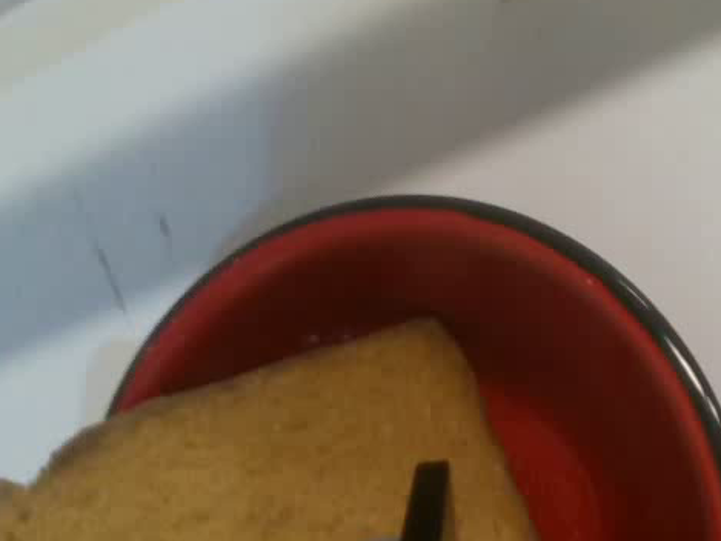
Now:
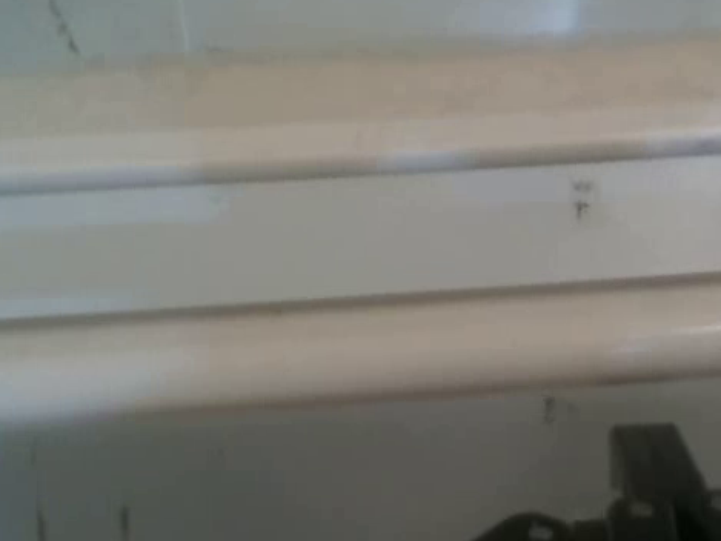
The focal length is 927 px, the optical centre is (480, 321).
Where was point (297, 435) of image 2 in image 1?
[273, 98]
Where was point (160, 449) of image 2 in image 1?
[164, 153]
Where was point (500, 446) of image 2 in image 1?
[461, 36]
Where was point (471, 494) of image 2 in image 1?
[445, 92]
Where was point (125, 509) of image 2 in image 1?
[152, 214]
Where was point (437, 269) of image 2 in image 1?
out of view
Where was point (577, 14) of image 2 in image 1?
out of view
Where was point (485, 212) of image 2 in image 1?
out of view
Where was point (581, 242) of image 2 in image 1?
out of view
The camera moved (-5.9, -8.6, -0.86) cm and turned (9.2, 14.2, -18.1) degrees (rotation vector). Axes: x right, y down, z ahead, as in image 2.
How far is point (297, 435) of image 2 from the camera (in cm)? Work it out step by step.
In image 1: (273, 98)
Lens distortion: small
Without the rotation = (273, 98) rotated by (-9.2, -14.2, 18.1) degrees = (90, 145)
Disparity in y = 145 - 435 = -290 px
Pixels from centre = 145 - 321 = -176 px
Depth = (focal length × move down - pixels from centre × move ahead) / disparity = (927 × (-8.6) - (-176) × (-0.86)) / (-290) = (-7972.2 - 151.36) / (-290) = -8123.56 / (-290) = 28.0 cm
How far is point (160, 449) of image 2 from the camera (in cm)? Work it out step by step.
In image 1: (164, 153)
Lens distortion: small
Without the rotation = (164, 153) rotated by (-9.2, -14.2, 18.1) degrees = (-52, 156)
Disparity in y = 156 - 449 = -293 px
Pixels from centre = 156 - 321 = -165 px
Depth = (focal length × move down - pixels from centre × move ahead) / disparity = (927 × (-8.6) - (-165) × (-0.86)) / (-293) = (-7972.2 - 141.9) / (-293) = -8114.1 / (-293) = 27.7 cm
